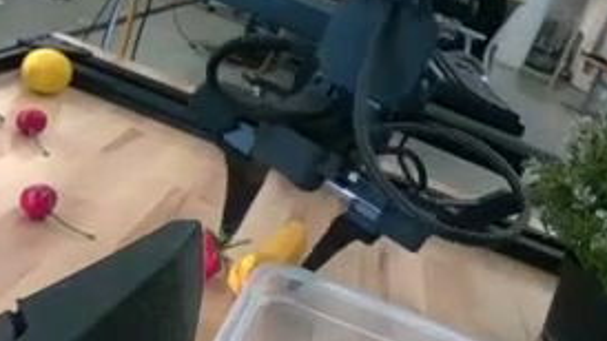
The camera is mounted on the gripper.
Q1. What distance is there between the point at column 557, row 220 and the point at column 200, row 176, in metres?
A1. 0.33 m

Q2. Answer this for the image: the point at column 419, row 295 closer to the camera than the point at column 557, row 220?
A2. nope

Q3. What's the distance from my viewpoint to the point at column 111, row 105, in metres?
A3. 0.76 m

Q4. Relative to the camera, is the point at column 359, row 34 nearer than the point at column 563, row 27?
A4. yep

Q5. The point at column 324, row 142 is how far from the camera, in metres?
A5. 0.41 m

Q6. How far is the point at column 200, row 176 from where the picture was taken, in metres?
A6. 0.67 m

